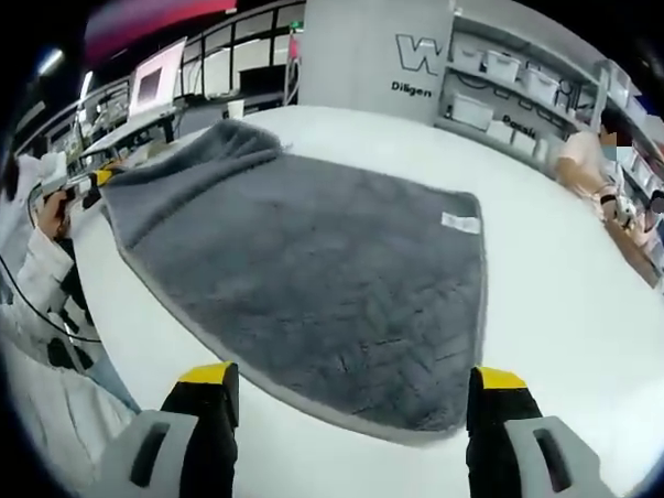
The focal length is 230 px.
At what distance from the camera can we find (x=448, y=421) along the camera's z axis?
4.25 inches

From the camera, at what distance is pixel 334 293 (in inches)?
7.31

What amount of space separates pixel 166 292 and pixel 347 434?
196 millimetres

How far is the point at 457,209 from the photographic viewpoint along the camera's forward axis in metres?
0.292

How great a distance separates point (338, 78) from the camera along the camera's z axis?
245.9 centimetres

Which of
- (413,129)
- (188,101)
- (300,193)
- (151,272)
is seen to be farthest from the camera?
(188,101)

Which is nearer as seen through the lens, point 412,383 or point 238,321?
point 412,383

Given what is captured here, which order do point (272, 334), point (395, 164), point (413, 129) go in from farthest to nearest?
point (413, 129) → point (395, 164) → point (272, 334)

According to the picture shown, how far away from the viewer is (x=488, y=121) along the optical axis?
176.0 cm

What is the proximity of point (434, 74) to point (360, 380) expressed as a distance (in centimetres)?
312.8

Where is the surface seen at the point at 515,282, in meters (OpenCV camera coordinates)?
(0.214, 0.036, 0.209)

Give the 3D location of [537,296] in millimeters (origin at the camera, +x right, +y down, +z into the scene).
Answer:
(244, 53, 192)

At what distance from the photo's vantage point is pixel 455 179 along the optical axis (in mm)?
412

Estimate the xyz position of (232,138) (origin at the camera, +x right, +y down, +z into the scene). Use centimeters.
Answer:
(-20.6, -23.0, 41.4)

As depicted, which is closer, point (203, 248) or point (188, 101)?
point (203, 248)

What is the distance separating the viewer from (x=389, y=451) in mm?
102

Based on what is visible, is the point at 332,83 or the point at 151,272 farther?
the point at 332,83

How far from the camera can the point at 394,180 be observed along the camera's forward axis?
0.345m

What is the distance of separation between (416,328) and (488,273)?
13.0 cm

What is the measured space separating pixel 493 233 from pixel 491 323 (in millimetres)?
168

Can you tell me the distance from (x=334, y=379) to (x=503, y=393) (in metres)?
0.103

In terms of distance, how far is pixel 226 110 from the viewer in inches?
75.44

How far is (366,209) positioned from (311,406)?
0.223 m
